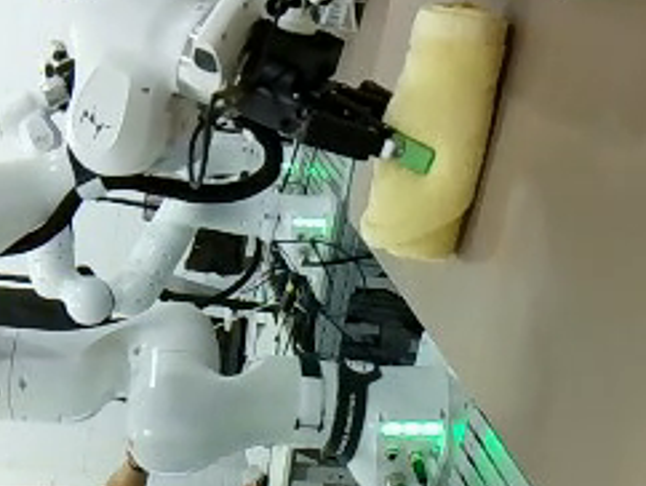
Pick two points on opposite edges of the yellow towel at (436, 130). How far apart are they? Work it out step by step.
Actual span ~ 21.7 cm
Edges: (406, 257), (468, 3)
Span in the image = sqrt((468 - 406)**2 + (257 - 3)**2) = 261 px
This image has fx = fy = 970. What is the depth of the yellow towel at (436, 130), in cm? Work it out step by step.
Distance = focal length * actual span / span in the image = 970 * 21.7 / 261 = 80.6 cm
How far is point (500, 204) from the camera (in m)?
0.738
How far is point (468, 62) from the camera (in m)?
0.749
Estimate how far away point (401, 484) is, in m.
1.203
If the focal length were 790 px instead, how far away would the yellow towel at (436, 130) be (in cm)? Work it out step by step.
Distance = focal length * actual span / span in the image = 790 * 21.7 / 261 = 65.7 cm
